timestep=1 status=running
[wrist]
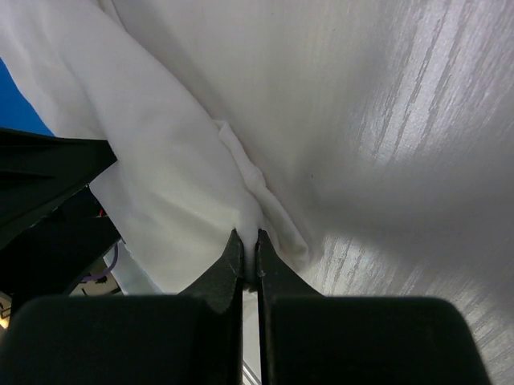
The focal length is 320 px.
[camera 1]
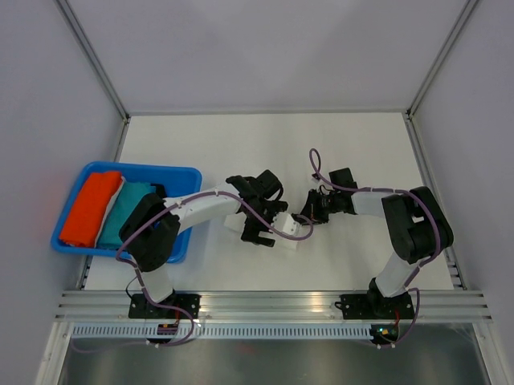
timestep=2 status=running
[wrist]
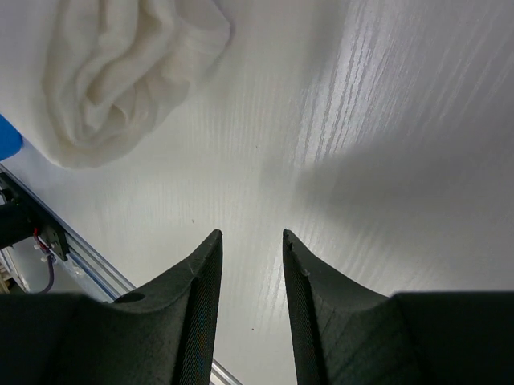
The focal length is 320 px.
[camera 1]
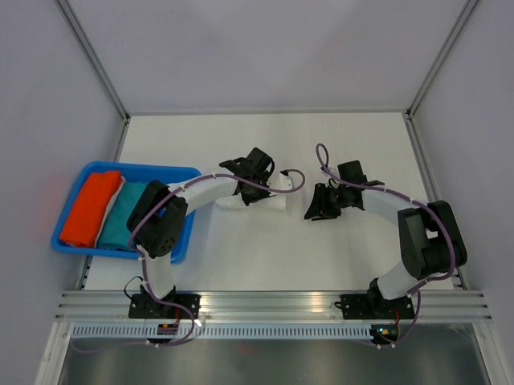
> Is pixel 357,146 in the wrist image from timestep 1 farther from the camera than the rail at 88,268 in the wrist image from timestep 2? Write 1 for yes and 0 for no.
0
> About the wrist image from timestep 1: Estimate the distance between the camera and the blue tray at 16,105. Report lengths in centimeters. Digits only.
32.5
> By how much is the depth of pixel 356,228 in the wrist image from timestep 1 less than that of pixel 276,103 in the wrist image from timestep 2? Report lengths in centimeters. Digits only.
3.2
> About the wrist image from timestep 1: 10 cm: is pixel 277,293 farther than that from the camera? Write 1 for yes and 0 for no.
0
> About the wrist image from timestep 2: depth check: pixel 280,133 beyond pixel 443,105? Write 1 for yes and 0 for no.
1
